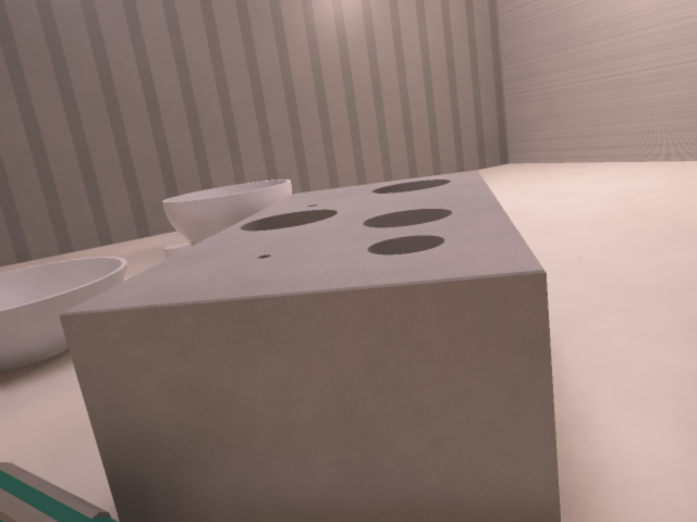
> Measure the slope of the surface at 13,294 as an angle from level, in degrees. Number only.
59
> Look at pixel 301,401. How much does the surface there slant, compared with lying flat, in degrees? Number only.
90
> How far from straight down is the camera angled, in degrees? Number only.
76
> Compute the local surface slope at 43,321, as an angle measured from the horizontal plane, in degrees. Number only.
61
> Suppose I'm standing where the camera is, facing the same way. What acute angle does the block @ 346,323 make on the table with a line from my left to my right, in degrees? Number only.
80
